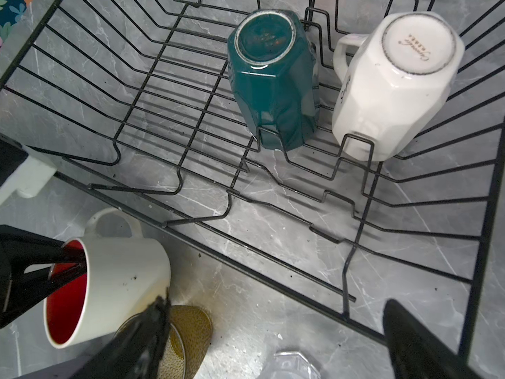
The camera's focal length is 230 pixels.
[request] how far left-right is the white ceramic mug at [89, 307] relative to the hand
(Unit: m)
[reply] left 0.145 m
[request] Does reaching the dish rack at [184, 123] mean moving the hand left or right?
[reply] left
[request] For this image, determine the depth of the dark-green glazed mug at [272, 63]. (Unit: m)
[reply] about 0.167 m
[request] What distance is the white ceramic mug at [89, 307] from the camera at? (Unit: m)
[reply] about 0.186 m
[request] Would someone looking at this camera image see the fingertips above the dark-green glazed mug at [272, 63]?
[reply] no
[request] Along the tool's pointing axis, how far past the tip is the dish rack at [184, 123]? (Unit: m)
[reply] about 0.245 m
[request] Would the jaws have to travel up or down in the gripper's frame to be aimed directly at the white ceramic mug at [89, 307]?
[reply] down
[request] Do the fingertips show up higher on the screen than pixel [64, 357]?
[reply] yes
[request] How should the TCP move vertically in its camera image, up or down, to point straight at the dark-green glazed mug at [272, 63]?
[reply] up
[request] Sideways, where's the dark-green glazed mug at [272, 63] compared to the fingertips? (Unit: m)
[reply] right 0.002 m
